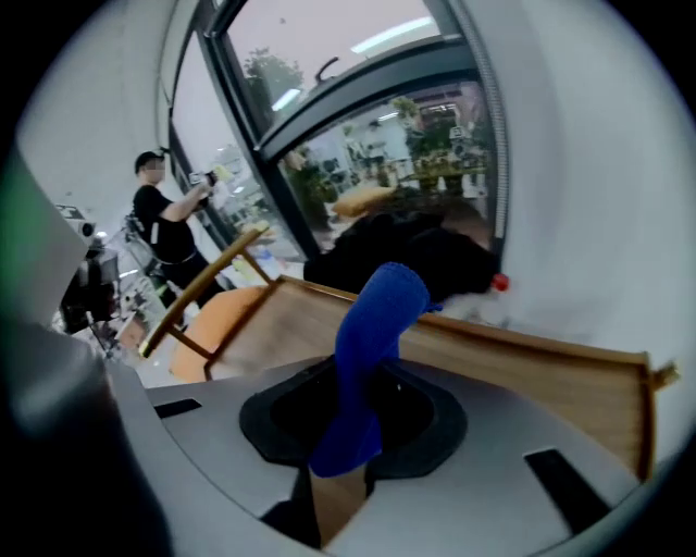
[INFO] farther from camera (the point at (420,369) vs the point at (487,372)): the point at (487,372)
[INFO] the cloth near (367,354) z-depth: 8 centimetres
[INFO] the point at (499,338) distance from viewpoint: 13 centimetres
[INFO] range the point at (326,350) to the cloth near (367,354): 14 centimetres
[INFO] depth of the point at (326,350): 21 centimetres
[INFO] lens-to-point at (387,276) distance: 10 centimetres
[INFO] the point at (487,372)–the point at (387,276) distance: 14 centimetres
